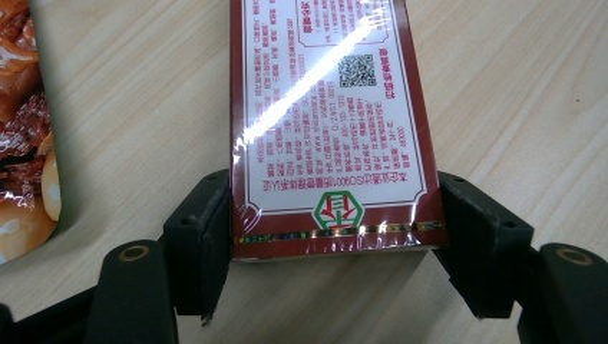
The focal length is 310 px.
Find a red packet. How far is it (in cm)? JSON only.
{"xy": [336, 194], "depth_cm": 8.2}
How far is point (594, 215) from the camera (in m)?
0.111
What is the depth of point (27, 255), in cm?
10.8
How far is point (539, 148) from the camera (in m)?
0.117
